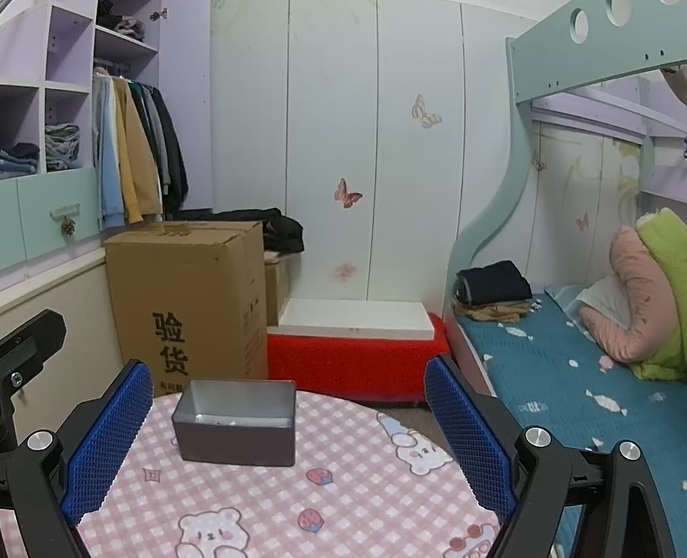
[request] Tell me the distance between the camera and point (348, 134).
[reply] 155cm.
[request] What is the depth value of point (219, 37)?
[reply] 139cm.
[request] Say how far point (219, 37) is from point (234, 270).
[reply] 121cm.
